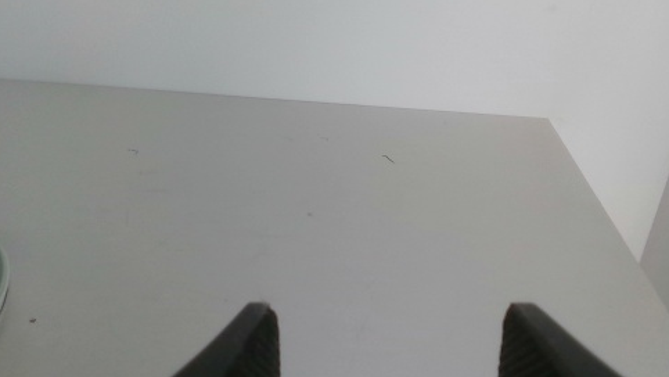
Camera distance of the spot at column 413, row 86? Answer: 64.1 cm, roughly.
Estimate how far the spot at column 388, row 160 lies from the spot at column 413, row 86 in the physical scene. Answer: It's about 12.6 cm.
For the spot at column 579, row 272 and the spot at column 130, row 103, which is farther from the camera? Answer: Probably the spot at column 130, row 103.
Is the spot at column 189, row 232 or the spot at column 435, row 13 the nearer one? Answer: It's the spot at column 189, row 232.
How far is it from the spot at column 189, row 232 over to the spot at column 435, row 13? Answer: Around 32.5 cm, point to point.
